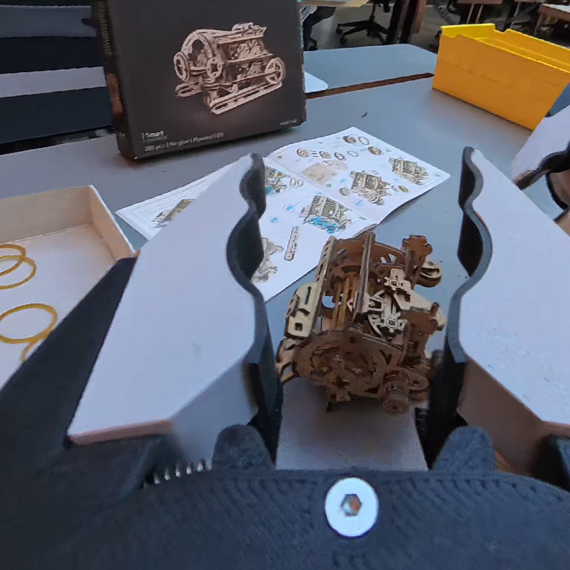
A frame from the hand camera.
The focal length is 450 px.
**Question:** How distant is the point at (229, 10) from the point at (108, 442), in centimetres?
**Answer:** 41.9 cm

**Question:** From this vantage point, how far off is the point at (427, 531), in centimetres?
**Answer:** 5.3 cm

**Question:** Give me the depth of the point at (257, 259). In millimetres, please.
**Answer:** 114 mm

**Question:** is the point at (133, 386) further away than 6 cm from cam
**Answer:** Yep

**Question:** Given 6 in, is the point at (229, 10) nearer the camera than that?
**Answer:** Nope

